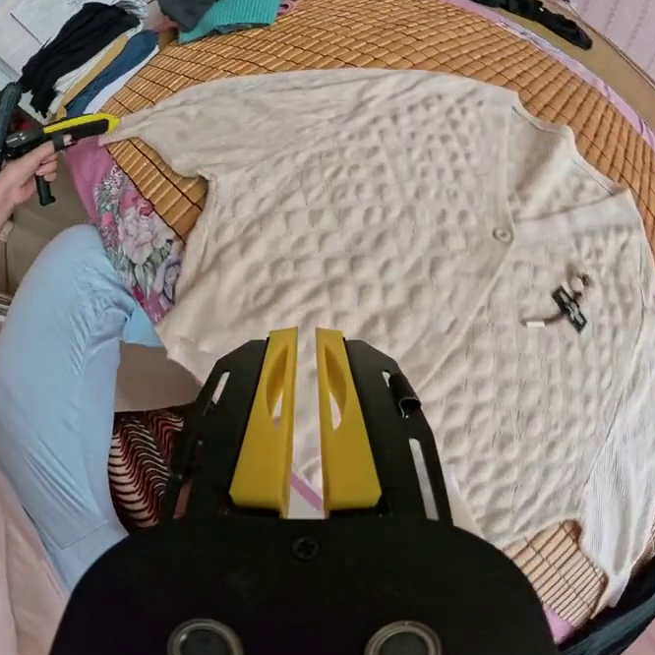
In this picture, how far from the camera is pixel 530,428? Roughly is fine. Answer: About 21 centimetres
Estimate how far pixel 465,400 lies from pixel 530,428 in the physical scene. Roughly is fine. Answer: About 8 centimetres
Say which is nearer to the lens: pixel 343,358 or pixel 220,284. Answer: Pixel 343,358
For pixel 239,178 and pixel 395,442, whose distance to the camera is larger? Answer: Pixel 239,178
How far from pixel 220,284 is pixel 343,358? Roughly is fine. Answer: About 20 centimetres
Could you estimate how far pixel 465,400 is from the camera? Roughly is fine. Answer: About 22 centimetres
